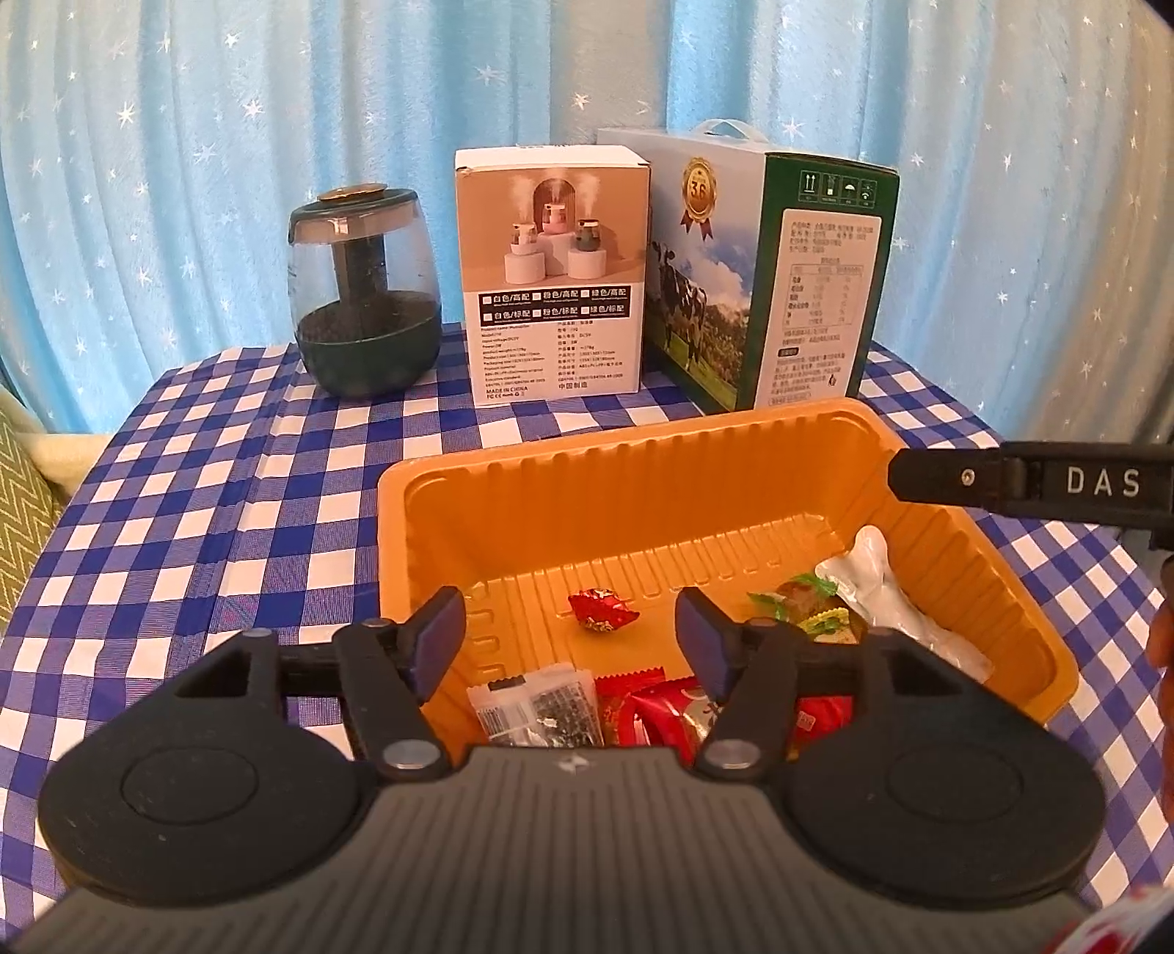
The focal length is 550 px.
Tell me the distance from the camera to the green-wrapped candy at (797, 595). Around 26.0 cm.
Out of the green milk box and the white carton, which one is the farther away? The white carton.
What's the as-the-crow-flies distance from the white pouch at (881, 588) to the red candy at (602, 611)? Around 14.3 cm.
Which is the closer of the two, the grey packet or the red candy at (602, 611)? The grey packet.
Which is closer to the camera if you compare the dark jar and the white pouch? The white pouch.
